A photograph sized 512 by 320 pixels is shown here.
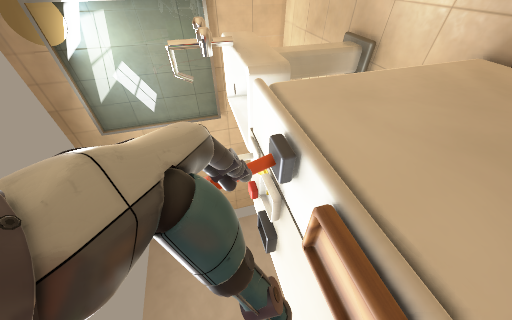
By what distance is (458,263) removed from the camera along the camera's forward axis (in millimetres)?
225

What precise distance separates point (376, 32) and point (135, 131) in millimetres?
2621

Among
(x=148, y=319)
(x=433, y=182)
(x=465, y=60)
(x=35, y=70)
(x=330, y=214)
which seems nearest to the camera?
(x=330, y=214)

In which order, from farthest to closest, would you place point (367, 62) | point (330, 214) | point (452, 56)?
point (367, 62), point (452, 56), point (330, 214)

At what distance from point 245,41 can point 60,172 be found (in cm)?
127.8

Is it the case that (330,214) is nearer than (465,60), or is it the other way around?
(330,214)

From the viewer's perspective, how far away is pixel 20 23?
1637 mm

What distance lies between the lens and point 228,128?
2.92m

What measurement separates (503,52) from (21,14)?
292.6cm

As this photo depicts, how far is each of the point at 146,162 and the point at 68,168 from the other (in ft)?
0.08

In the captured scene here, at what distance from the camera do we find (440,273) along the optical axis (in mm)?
219

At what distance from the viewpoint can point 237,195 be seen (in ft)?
13.04

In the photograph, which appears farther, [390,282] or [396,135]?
[396,135]

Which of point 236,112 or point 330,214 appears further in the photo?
point 236,112

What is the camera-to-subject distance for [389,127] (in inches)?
16.49

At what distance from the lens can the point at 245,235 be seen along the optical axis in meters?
4.38

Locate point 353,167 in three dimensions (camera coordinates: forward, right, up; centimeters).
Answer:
(33.4, 15.8, -1.2)

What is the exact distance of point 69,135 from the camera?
2.38m

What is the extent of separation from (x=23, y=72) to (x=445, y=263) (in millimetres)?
3030

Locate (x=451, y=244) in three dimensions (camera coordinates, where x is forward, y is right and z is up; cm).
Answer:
(24.1, 22.8, -9.9)

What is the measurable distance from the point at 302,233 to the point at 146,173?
15.75 inches

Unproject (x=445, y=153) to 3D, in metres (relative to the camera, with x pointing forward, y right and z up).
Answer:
(0.360, 0.331, 0.011)

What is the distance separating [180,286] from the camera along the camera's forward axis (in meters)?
3.68
